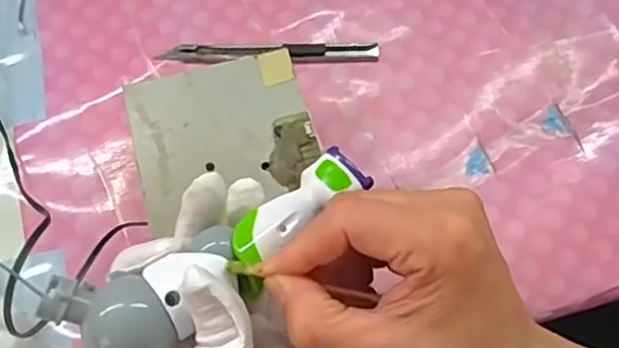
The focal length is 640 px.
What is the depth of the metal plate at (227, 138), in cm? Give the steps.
Edges: (136, 163), (312, 121)
Physical size across the view ≈ 9.3 cm
Size in the image = √((312 − 136)² + (163 − 121)²) = 181 px
Depth = focal length × physical size ÷ size in the image = 640 × 9.3 ÷ 181 = 32.9 cm
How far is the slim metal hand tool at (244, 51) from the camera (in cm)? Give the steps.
Edges: (161, 54), (379, 52)
Physical size across the view ≈ 13.5 cm
Size in the image = √((379 − 161)² + (54 − 52)²) = 218 px
Depth = focal length × physical size ÷ size in the image = 640 × 13.5 ÷ 218 = 39.6 cm
